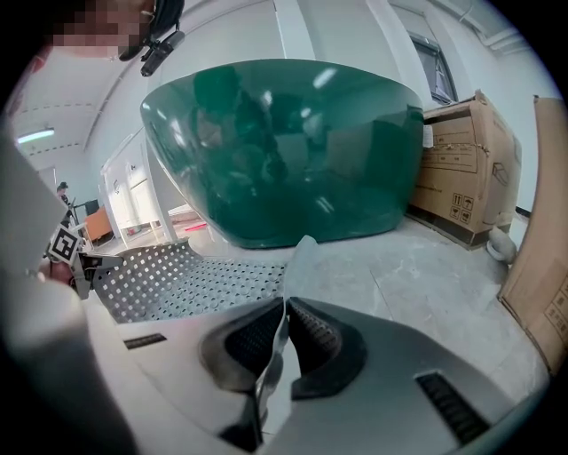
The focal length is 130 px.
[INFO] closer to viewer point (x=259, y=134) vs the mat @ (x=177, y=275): point (x=259, y=134)
